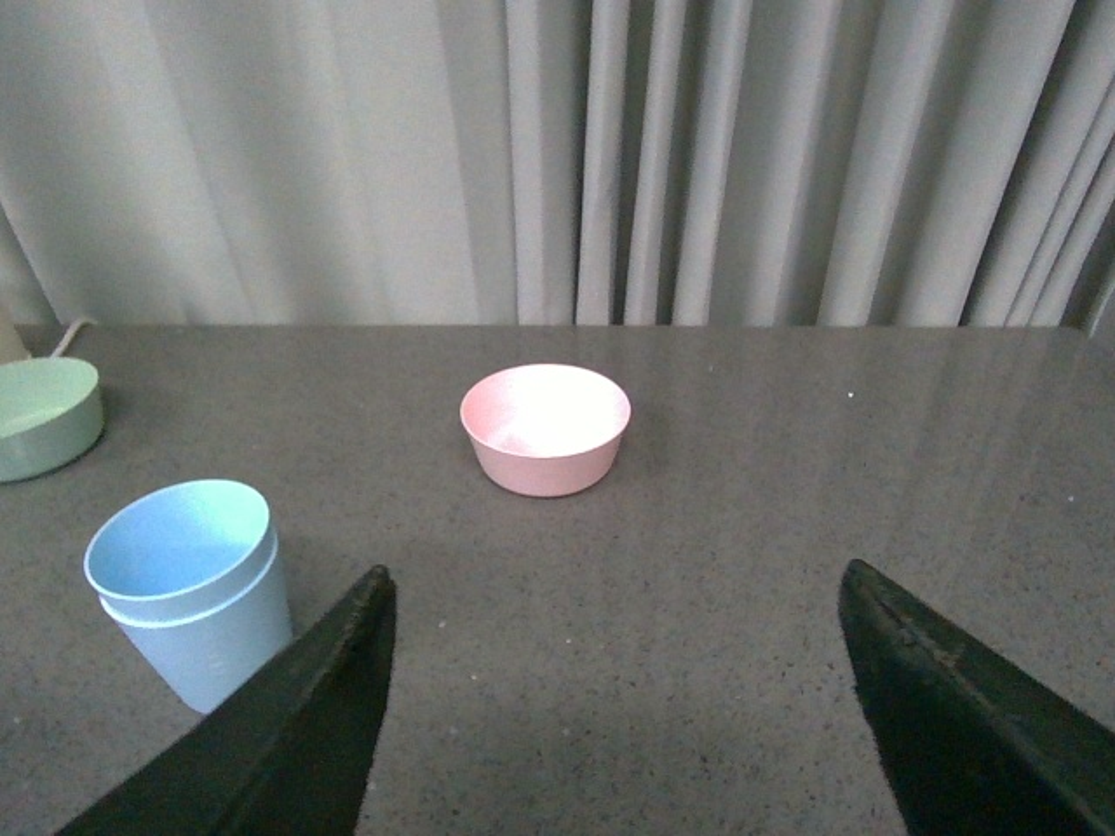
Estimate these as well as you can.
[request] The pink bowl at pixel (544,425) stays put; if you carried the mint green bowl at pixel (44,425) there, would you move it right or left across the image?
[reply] right
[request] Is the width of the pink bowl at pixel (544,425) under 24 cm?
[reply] Yes
